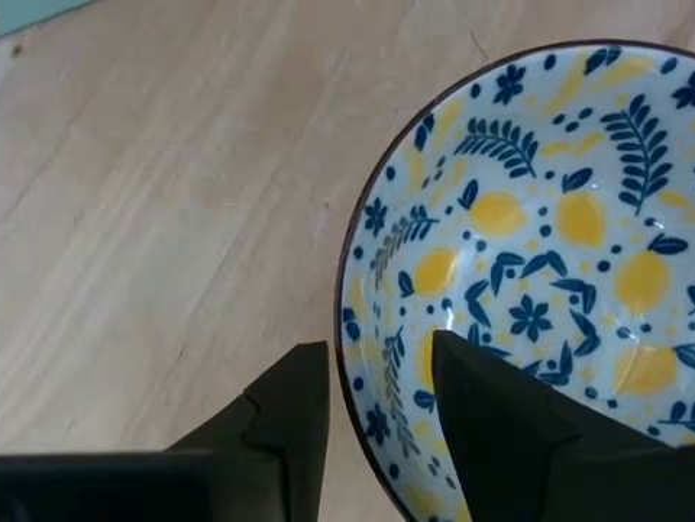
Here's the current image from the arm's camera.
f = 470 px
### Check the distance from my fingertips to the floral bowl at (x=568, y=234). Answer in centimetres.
About 7.8 cm.

